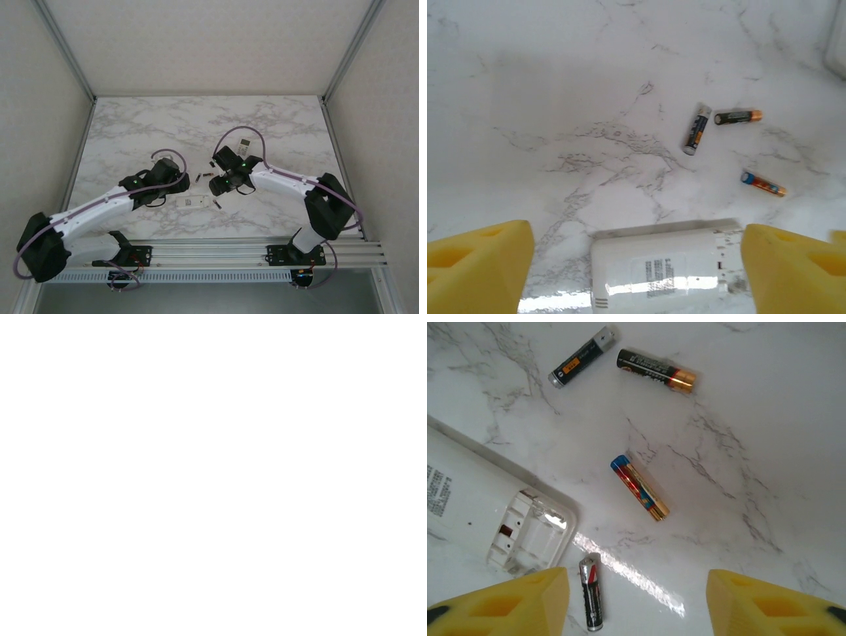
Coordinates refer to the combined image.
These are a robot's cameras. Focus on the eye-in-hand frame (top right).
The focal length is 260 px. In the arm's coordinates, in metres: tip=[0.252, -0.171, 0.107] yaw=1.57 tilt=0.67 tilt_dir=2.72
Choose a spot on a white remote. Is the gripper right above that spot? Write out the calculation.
White remote: at (656, 268)
Spot straight below the gripper: (597, 206)
Offset right in the image ~ 0.039 m
Offset up in the image ~ -0.043 m
Image right, in the arm's axes = (cos(yaw), sin(yaw)) = (cos(1.57), sin(1.57)) = (0.001, 1.000)
Image up, in the arm's axes = (-sin(yaw), cos(yaw)) = (-1.000, 0.001)
Move = offset right * image right + offset up * image up = 0.039 * (0.001, 1.000) + (-0.043) * (-1.000, 0.001) = (0.043, 0.039) m
Goal = tip + move = (0.252, -0.171) + (0.043, 0.039) = (0.295, -0.132) m
Length of the move = sqrt(0.043**2 + 0.039**2) = 0.058 m
Lined up (within 0.02 m)? 0.058 >= 0.02, so no
